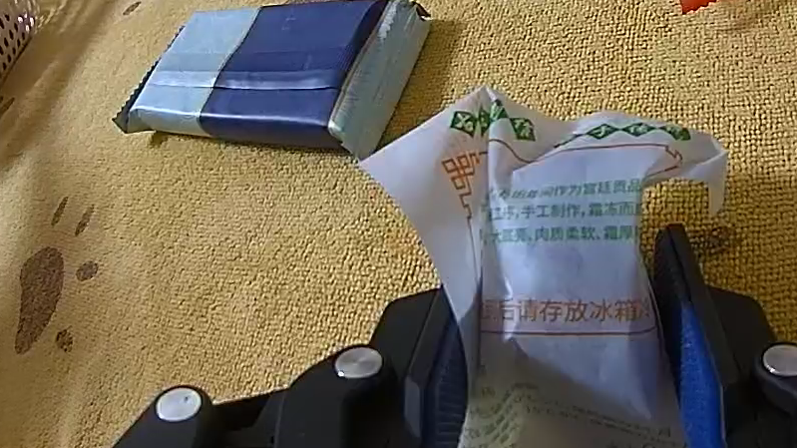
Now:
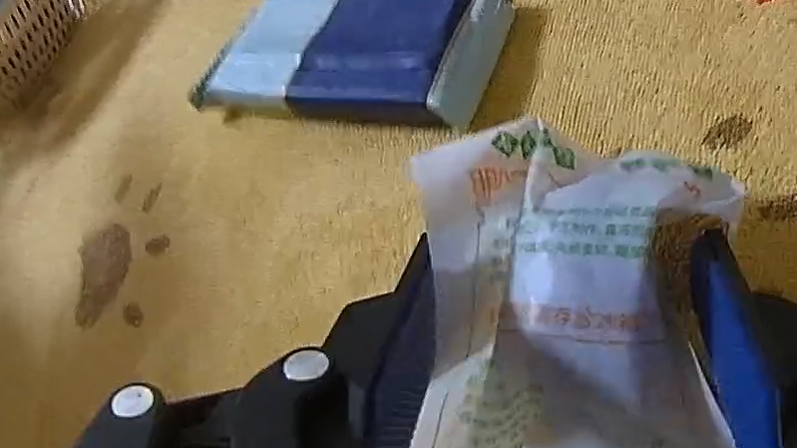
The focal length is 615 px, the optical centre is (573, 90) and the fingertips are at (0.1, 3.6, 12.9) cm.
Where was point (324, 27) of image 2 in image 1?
[241, 45]
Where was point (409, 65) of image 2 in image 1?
[316, 85]
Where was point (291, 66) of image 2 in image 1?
[207, 87]
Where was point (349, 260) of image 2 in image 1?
[256, 292]
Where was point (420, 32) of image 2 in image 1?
[329, 49]
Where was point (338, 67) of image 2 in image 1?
[249, 87]
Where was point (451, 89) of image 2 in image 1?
[354, 111]
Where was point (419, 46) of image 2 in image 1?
[327, 64]
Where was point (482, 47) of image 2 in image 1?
[389, 65]
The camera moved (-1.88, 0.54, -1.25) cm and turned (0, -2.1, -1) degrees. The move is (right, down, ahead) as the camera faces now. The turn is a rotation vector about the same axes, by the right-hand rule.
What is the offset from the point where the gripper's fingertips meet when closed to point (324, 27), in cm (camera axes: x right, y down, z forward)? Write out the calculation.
Same point in image 1: (241, 45)
Lens distortion: too large to triangulate
Estimated depth ≈ 20.7 cm
Right of the camera ≈ -8.9 cm
Down from the camera ≈ -2.3 cm
From the fingertips = (right, down, depth) - fingertips = (-8.9, -2.3, 20.7) - (0.1, 3.6, 12.9) = (-9.0, -5.9, 7.8) cm
Between the fingers? no
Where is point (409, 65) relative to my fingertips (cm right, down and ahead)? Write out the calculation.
Same point in image 1: (316, 85)
Lens distortion: too large to triangulate
Estimated depth ≈ 18.1 cm
Right of the camera = (x - centre x) * depth / focal length = (409 - 573) * 18.1 / 615 = -4.8 cm
Down from the camera = (y - centre y) * depth / focal length = (65 - 90) * 18.1 / 615 = -0.7 cm
From the fingertips = (right, down, depth) - fingertips = (-4.8, -0.7, 18.1) - (0.1, 3.6, 12.9) = (-4.9, -4.3, 5.2) cm
Between the fingers? no
